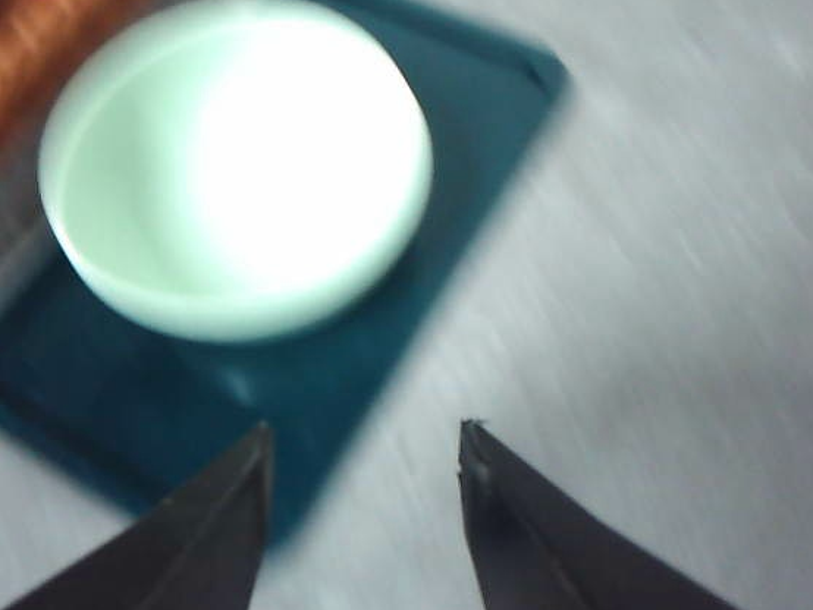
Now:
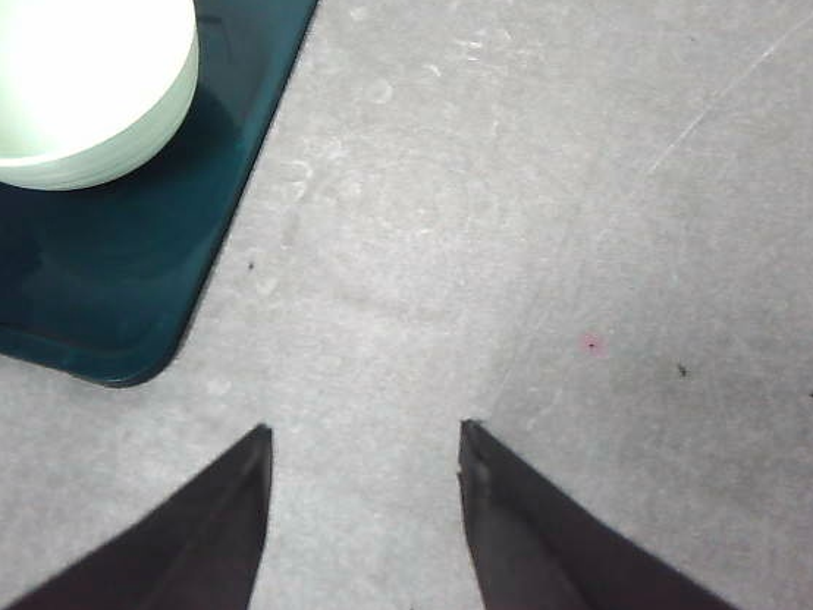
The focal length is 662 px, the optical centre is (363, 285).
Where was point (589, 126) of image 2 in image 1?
out of view
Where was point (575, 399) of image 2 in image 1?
out of view
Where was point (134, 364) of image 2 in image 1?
hidden
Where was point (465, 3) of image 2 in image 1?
[740, 157]
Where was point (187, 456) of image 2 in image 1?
out of view
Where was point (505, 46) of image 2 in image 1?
[785, 230]
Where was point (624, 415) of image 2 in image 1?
out of view
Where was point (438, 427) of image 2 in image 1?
out of view
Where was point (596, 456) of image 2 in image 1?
out of view
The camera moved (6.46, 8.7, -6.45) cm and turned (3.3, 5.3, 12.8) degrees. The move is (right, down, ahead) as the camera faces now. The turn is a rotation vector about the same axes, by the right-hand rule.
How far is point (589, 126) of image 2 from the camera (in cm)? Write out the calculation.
In image 1: out of view, so can't triangulate
Estimated depth ≈ 33.4 cm
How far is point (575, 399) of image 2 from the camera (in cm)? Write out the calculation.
In image 1: out of view, so can't triangulate
Estimated depth ≈ 28.0 cm
